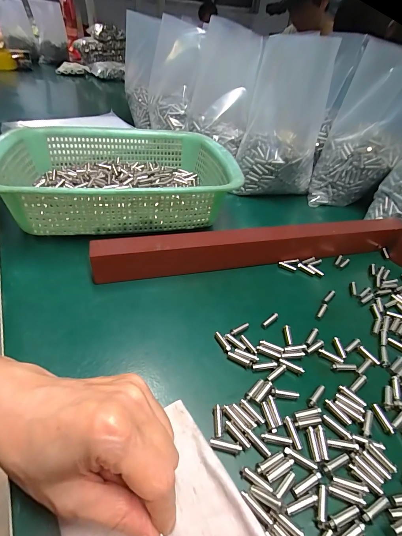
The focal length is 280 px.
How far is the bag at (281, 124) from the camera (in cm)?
44.9
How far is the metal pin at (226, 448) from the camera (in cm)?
18.6
